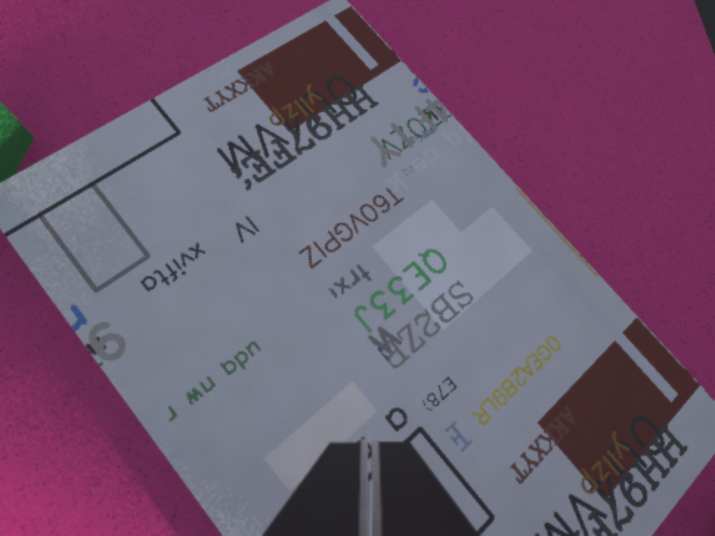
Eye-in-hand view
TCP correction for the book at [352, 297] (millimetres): 6 to the left, then 12 up
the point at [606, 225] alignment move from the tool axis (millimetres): 100 to the right, then 26 up
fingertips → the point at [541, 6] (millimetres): 229
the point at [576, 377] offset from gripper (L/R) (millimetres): 70 to the right
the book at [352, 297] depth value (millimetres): 162
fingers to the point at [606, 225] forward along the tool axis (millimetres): 118
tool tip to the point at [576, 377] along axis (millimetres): 64
